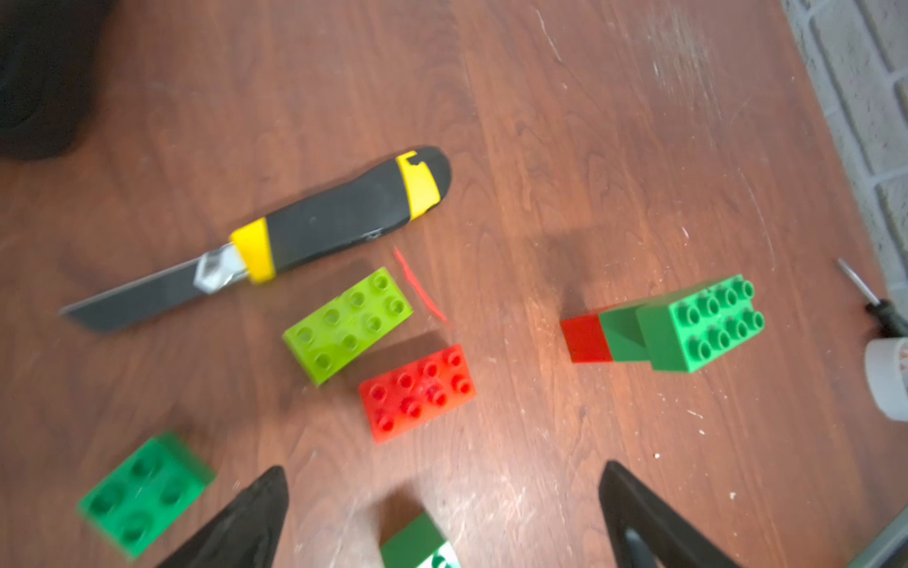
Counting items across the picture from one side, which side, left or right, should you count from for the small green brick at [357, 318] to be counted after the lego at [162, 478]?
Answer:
Left
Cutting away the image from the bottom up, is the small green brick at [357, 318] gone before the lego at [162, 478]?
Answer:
No
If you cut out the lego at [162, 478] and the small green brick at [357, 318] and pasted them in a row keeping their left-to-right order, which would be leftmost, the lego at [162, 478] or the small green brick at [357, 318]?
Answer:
The lego
